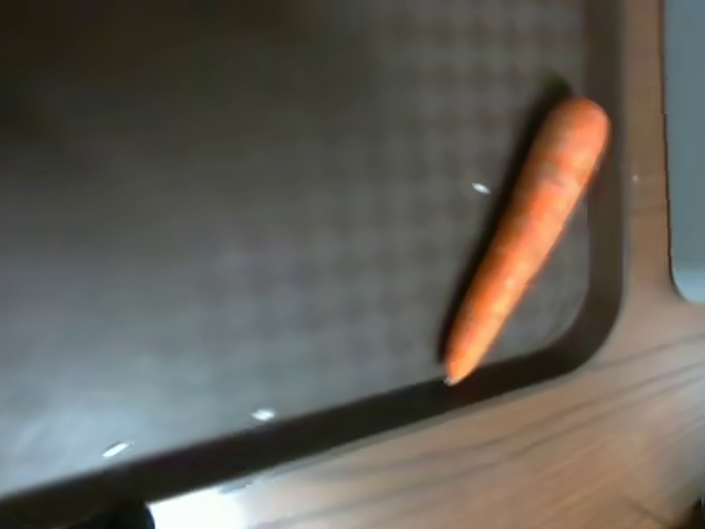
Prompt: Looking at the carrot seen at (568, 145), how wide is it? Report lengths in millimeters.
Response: 24

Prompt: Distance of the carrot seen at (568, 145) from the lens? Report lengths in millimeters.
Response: 234

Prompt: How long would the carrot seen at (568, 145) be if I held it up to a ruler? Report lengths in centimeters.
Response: 13.2

